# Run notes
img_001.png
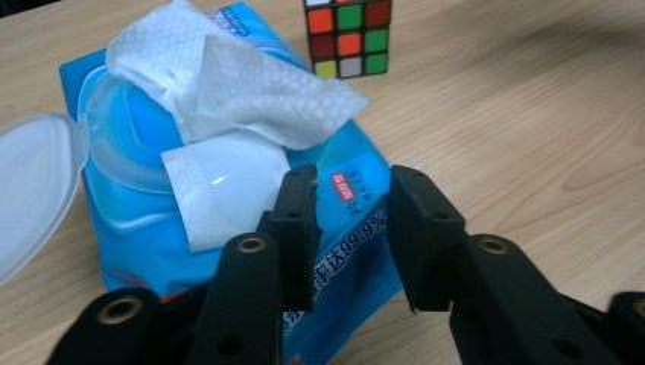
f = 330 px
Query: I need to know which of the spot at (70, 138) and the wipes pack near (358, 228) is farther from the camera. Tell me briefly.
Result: The spot at (70, 138).
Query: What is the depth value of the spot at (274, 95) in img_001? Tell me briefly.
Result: 0.125 meters.
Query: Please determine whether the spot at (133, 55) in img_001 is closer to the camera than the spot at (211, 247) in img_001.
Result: no
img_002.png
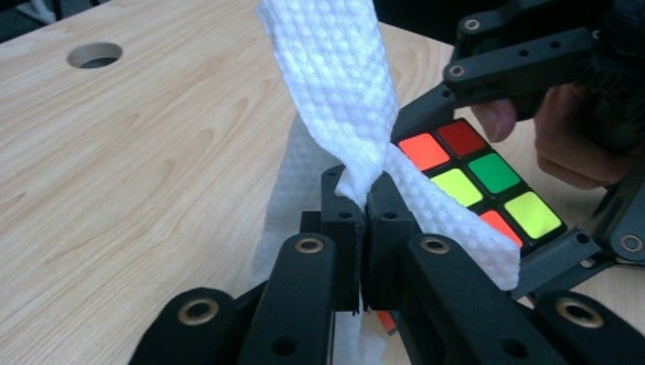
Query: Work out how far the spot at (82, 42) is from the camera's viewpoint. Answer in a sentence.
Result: The spot at (82, 42) sits about 0.341 meters away.
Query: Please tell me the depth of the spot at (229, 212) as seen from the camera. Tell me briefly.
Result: Estimated at 0.225 meters.
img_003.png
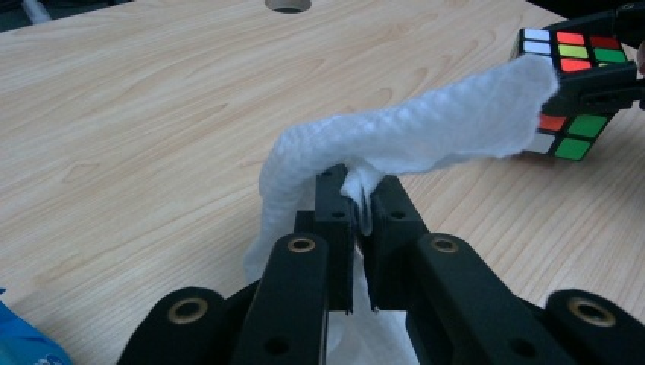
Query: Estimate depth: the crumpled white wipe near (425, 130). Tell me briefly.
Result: Estimated at 0.095 meters.
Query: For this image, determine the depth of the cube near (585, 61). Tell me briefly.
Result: Depth: 0.182 meters.
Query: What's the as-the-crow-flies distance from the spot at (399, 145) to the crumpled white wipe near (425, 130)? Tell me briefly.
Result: About 0.008 meters.
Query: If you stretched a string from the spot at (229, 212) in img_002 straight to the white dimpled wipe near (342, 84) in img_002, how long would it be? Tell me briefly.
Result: Looks like 0.161 meters.
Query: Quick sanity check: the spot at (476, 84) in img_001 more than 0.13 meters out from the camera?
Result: yes
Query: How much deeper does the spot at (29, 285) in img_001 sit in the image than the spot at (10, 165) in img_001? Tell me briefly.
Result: Roughly 0.041 meters farther from the camera.
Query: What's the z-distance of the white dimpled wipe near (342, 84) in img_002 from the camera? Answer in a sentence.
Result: I'd say 0.088 meters.
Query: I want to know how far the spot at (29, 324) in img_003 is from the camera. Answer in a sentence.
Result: It's about 0.138 meters away.
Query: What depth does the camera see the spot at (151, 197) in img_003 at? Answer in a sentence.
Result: It's roughly 0.193 meters from the lens.
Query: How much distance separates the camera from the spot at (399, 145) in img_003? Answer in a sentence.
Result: Its depth is about 0.097 meters.
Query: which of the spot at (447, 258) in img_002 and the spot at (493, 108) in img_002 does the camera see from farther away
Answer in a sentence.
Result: The more distant is the spot at (493, 108) in img_002.
